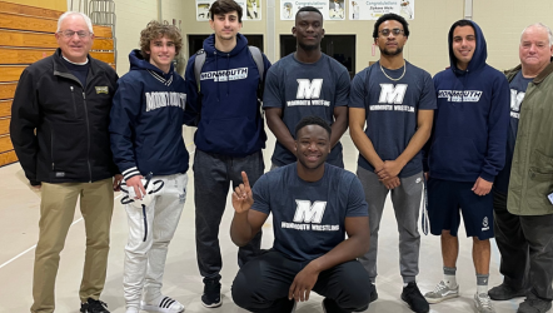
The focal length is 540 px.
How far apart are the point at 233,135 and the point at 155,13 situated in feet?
44.5

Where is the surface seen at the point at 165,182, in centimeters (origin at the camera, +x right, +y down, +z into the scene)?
(-64, 15, 317)

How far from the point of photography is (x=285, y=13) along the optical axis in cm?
1769

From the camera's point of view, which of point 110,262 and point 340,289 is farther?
point 110,262

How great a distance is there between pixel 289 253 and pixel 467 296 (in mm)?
1377

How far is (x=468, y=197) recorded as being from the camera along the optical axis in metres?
3.14

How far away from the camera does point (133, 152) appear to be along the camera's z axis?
308 centimetres

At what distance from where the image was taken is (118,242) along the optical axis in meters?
4.69

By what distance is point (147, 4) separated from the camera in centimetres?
1504

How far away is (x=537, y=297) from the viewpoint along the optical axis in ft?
10.5

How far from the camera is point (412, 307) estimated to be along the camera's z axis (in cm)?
326

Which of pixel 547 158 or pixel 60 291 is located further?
pixel 60 291

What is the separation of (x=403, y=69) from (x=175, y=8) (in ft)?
49.7

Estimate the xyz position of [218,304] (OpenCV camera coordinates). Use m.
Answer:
(-0.36, 0.92, 3.39)

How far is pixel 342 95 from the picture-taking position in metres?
3.24

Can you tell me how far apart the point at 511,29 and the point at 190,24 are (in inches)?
415

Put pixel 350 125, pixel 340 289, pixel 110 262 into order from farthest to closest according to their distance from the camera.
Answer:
pixel 110 262 → pixel 350 125 → pixel 340 289

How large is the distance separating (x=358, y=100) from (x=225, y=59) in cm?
83

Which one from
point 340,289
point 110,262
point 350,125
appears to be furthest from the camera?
point 110,262

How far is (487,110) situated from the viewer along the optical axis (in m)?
3.09

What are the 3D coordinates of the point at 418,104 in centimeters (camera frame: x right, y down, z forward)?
(85, -31, 318)

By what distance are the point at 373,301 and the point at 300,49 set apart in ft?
5.34

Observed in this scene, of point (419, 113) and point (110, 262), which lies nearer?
point (419, 113)
